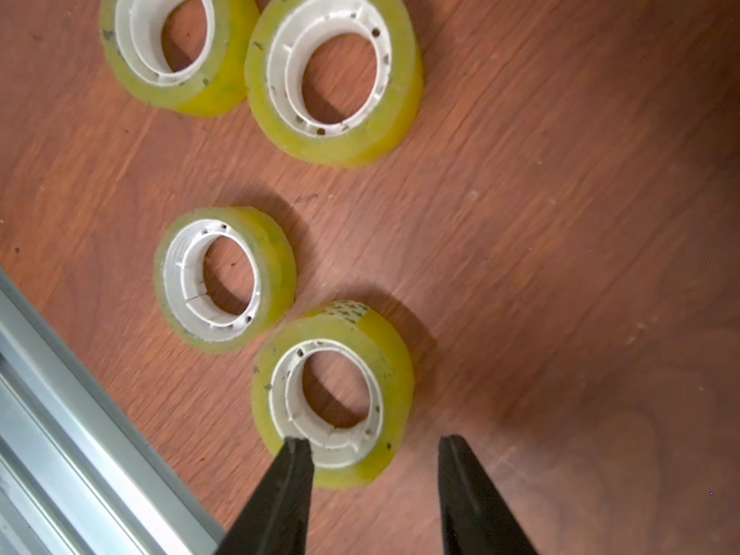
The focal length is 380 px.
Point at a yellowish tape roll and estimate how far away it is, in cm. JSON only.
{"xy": [348, 329], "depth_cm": 10.7}
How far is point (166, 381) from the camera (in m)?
0.146
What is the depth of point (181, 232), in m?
0.118
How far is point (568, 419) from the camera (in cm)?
11.1
